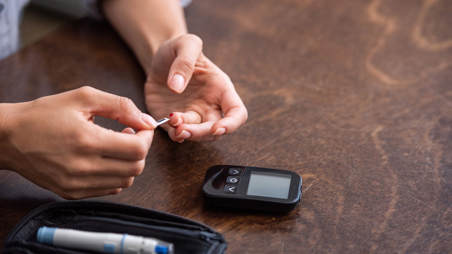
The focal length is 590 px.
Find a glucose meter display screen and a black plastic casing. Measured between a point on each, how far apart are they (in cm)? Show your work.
Glucose meter display screen: pixel (269, 185), depth ≈ 51.7 cm
Black plastic casing: pixel (241, 196), depth ≈ 50.4 cm
Difference across the image ≈ 2.6 cm
Depth difference = 51.7 - 50.4 = 1.3 cm
Total distance = sqrt(difference across the image^2 + depth difference^2) = sqrt(2.6^2 + 1.3^2) = 2.9 cm
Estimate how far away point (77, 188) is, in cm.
48.7
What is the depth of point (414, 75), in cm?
69.9
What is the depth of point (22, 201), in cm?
51.3
